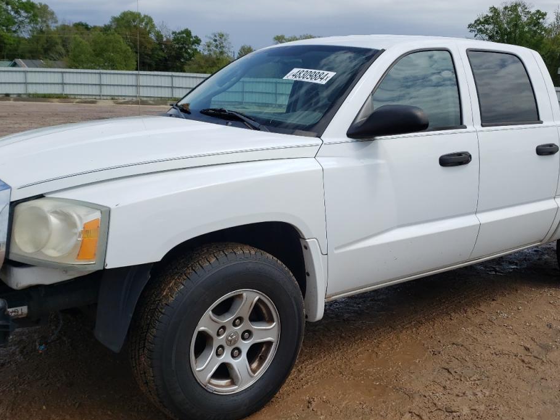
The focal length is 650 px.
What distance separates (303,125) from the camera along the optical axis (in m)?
3.51

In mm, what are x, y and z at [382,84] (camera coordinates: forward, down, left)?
(3708, -715, -583)

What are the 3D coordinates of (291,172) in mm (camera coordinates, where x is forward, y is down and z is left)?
(3193, -184, -56)

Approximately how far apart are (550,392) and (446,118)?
1693 mm

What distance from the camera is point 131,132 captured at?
343 cm

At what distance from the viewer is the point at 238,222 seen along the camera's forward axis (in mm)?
3029

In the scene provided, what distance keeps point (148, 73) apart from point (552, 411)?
37773 mm

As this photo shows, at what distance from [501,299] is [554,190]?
0.97 metres

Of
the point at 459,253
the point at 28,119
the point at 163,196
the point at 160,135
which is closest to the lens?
the point at 163,196

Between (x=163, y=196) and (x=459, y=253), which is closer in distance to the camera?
(x=163, y=196)

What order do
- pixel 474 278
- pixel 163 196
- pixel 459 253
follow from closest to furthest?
1. pixel 163 196
2. pixel 459 253
3. pixel 474 278

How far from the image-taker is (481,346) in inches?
164

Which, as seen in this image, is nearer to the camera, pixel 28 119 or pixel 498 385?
pixel 498 385

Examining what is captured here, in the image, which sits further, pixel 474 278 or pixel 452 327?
pixel 474 278

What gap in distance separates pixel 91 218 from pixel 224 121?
4.33ft

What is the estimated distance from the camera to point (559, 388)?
362cm

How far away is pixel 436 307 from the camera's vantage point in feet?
15.9

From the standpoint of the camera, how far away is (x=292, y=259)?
3573mm

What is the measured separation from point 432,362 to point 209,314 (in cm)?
160

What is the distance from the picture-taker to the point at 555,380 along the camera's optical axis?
372 centimetres

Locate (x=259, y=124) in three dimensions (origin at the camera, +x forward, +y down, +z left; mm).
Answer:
(3635, -477, 111)

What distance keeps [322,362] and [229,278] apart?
1225 millimetres

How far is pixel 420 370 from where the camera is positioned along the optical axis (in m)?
3.81
